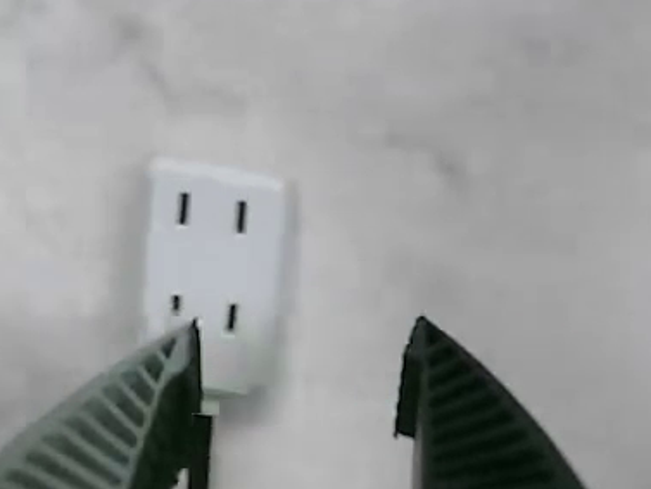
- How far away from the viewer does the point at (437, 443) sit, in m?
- 0.102 metres, roughly.
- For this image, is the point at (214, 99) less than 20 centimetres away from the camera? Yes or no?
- yes
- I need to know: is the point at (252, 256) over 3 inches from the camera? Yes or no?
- yes
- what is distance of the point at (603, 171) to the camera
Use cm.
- Looks like 16.5 centimetres.
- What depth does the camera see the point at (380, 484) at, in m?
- It's 0.182 metres away.
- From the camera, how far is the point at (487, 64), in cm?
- The point at (487, 64) sits about 15.8 centimetres away.
